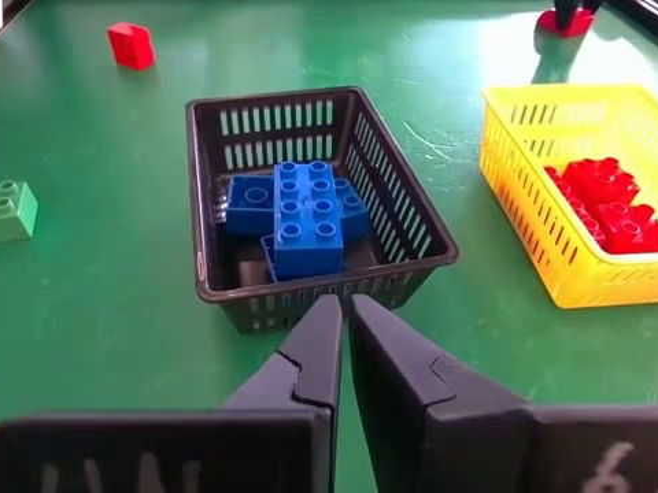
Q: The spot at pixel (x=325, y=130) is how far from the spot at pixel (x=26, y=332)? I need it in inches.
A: 8.1
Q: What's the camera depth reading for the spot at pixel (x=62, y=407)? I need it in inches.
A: 7.6
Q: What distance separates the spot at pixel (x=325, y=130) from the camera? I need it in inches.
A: 11.7
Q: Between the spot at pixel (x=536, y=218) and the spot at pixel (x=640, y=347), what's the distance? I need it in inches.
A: 3.2
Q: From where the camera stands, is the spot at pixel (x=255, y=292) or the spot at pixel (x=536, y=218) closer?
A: spot at pixel (x=255, y=292)
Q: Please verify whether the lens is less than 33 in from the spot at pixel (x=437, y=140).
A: yes
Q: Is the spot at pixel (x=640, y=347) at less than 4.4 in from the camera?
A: no
